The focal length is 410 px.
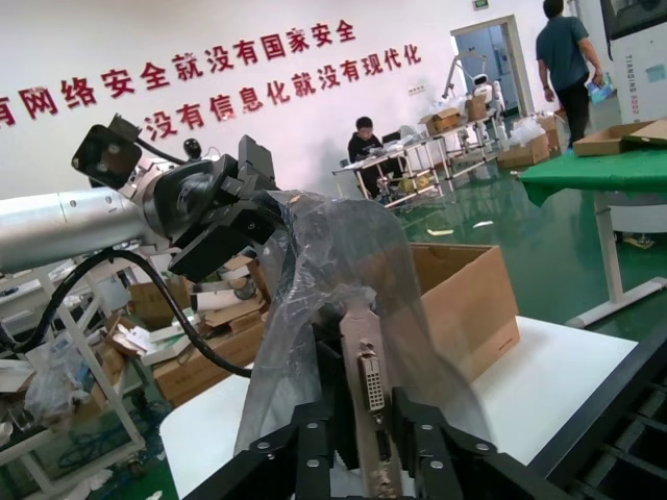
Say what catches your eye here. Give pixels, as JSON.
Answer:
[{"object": "graphics card", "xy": [367, 376]}]

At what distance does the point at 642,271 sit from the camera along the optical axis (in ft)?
6.331

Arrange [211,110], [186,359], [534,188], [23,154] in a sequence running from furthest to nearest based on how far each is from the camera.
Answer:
[211,110], [23,154], [186,359], [534,188]

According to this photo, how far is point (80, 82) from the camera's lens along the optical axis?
13.827ft

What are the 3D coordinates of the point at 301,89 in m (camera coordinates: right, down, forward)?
(-0.431, -2.066, 5.145)

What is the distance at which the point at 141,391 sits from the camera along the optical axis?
241.3 cm

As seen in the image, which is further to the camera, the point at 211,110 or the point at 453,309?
the point at 211,110

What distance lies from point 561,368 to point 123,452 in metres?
1.960

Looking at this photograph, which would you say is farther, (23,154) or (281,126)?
(281,126)

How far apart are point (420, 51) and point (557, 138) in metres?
2.267

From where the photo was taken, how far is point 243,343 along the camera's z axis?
190.6 centimetres

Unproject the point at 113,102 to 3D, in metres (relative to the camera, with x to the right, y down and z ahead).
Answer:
(-2.401, -1.617, 4.361)

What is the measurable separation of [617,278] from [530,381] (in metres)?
1.474

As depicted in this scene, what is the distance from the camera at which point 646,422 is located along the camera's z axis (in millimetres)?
300

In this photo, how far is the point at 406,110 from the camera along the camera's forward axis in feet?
18.717

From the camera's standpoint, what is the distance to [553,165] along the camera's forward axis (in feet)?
5.100

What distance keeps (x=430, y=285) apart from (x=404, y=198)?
13.630ft

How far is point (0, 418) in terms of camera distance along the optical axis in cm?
164.6
